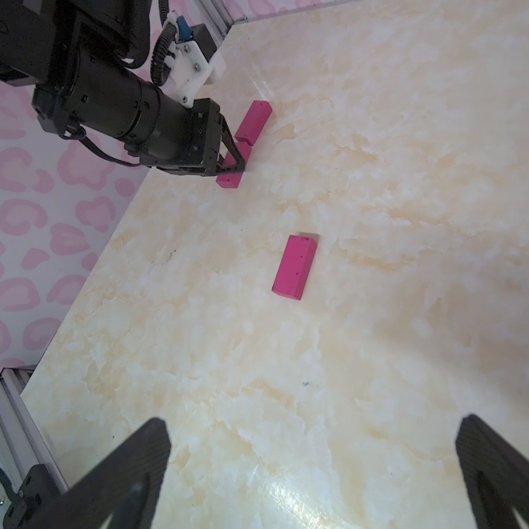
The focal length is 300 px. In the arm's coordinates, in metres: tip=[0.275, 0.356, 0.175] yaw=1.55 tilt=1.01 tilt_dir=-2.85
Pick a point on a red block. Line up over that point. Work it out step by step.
Red block: at (291, 276)
Spot straight below the gripper: (402, 431)
Error right in the picture ≈ -0.089 m
Error up in the picture ≈ 0.128 m
Picture right, in the arm's axes = (cos(yaw), sin(yaw)) = (cos(1.55), sin(1.55)) = (0.021, 1.000)
Picture up, in the arm's axes = (-sin(yaw), cos(yaw)) = (-1.000, 0.021)
Move = error right · picture right + error up · picture up = -0.089 · (0.021, 1.000) + 0.128 · (-1.000, 0.021) = (-0.130, -0.086) m
New position = tip + move = (0.275, 0.356) + (-0.130, -0.086) = (0.145, 0.270) m
Length of the move = √((-0.130)² + (-0.086)²) = 0.156 m
Lined up to begin with (within 0.02 m)? 0.156 ≥ 0.02, so no
